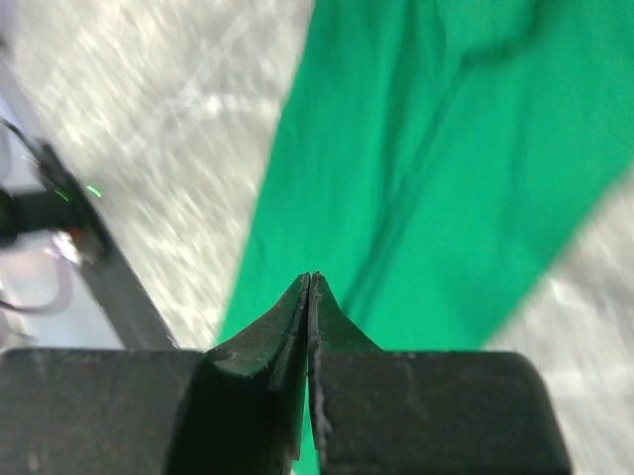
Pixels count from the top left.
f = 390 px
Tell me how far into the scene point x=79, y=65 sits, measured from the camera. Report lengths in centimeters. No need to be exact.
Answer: approximately 45 cm
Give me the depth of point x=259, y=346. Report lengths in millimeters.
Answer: approximately 80 mm
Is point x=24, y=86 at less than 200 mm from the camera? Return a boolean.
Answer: false
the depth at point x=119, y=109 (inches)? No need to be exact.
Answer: approximately 16 in
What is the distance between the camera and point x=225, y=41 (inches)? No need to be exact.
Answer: approximately 12 in
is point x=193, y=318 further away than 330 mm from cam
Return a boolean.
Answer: true
